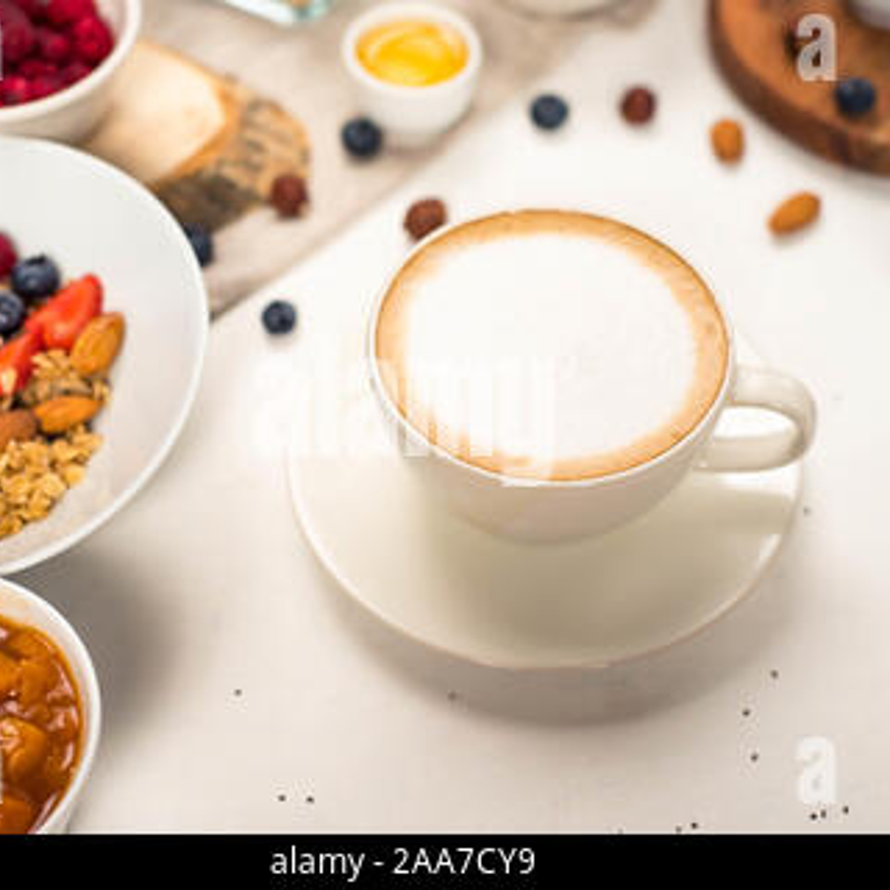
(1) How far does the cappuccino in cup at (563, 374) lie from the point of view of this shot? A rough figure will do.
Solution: 512mm
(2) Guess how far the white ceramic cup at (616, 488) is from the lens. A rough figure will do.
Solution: 497mm
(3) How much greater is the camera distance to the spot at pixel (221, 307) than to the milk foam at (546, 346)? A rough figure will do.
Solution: 133mm
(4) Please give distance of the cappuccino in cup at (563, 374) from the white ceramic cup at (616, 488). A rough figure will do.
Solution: 37mm
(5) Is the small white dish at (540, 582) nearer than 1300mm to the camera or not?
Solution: yes
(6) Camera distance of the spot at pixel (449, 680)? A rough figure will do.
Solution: 565mm
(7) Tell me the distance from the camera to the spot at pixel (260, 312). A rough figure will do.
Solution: 647mm
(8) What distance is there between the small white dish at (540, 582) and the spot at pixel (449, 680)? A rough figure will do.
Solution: 48mm
